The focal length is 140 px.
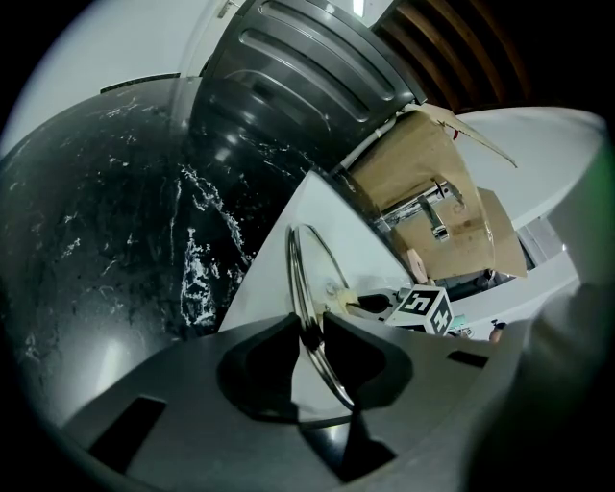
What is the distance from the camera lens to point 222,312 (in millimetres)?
66

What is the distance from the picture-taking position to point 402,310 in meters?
0.19

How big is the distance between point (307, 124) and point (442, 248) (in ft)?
1.84

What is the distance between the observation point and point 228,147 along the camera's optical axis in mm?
114

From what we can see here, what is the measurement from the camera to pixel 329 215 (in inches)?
11.67

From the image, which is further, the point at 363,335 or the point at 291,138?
the point at 291,138

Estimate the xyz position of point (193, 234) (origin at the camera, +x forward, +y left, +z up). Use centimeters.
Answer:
(7.1, 6.6, 0.6)

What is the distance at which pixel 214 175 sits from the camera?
0.10 m

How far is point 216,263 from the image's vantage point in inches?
2.94

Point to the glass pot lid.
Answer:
(300, 280)

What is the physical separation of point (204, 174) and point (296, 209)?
21.3 cm

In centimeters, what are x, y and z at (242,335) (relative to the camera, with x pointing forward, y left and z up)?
(6.3, 3.4, -4.7)

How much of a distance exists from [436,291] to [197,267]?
27.5 cm

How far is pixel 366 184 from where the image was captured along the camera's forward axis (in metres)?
0.37

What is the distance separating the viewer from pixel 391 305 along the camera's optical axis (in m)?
0.24

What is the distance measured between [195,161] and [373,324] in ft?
0.56

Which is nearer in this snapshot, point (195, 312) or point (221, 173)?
point (195, 312)

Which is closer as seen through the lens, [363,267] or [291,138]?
[291,138]
